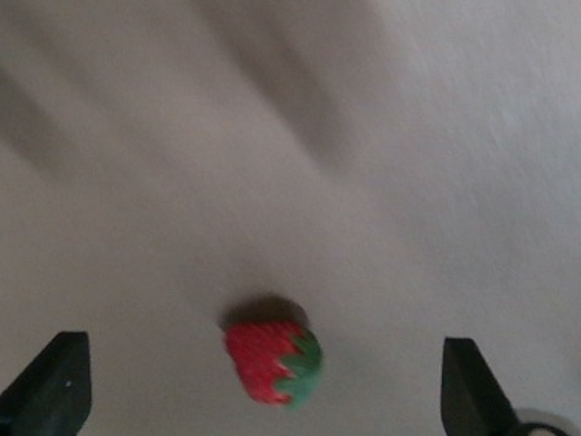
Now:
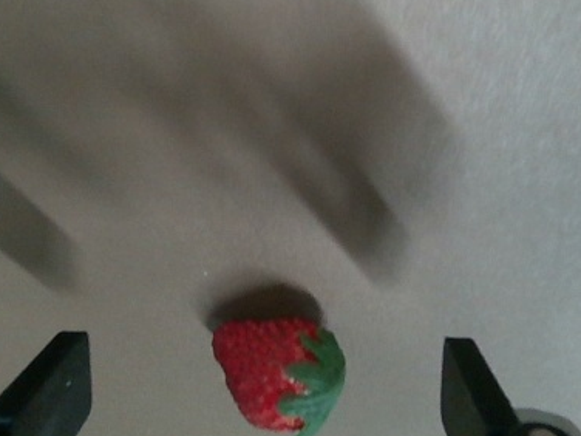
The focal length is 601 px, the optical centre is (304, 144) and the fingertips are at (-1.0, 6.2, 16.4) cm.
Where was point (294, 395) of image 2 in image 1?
[285, 377]
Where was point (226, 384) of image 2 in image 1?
[233, 368]
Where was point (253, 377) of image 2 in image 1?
[254, 364]
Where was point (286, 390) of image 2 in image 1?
[279, 374]
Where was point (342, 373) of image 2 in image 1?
[320, 362]
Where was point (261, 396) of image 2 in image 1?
[261, 378]
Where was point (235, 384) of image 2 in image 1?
[241, 368]
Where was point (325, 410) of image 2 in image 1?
[308, 389]
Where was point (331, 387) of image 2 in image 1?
[312, 372]
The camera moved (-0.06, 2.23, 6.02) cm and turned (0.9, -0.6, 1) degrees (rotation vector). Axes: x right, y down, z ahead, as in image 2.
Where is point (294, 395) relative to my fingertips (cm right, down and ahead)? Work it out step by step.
In image 1: (285, 377)
Lens distortion: small
With the camera's turn undone = (285, 377) rotated by (-0.9, 0.6, -1) degrees = (295, 388)
Parallax in y = 388 − 395 = -7 px, too small to triangulate
Estimated depth ≈ 16.2 cm
Right of the camera = (x − centre x) × depth / focal length = (294 − 304) × 16.2 / 601 = -0.3 cm
Down from the camera = (y − centre y) × depth / focal length = (395 − 144) × 16.2 / 601 = 6.8 cm
Offset = (right, down, depth) − fingertips = (-0.3, 6.8, 16.2) − (-1.0, 6.2, 16.4) = (0.7, 0.6, -0.2) cm
If I closed now, would that point be between the fingertips? yes
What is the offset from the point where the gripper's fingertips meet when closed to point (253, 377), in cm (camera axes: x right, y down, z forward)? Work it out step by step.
In image 1: (254, 364)
Lens distortion: small, but the shift is too small to rely on once the turn is undone
Estimated depth ≈ 16.3 cm
Right of the camera = (x − centre x) × depth / focal length = (253 − 304) × 16.3 / 601 = -1.4 cm
Down from the camera = (y − centre y) × depth / focal length = (377 − 144) × 16.3 / 601 = 6.3 cm
Offset = (right, down, depth) − fingertips = (-1.4, 6.3, 16.3) − (-1.0, 6.2, 16.4) = (-0.4, 0.1, -0.1) cm
If I closed now, would that point be between the fingertips? yes
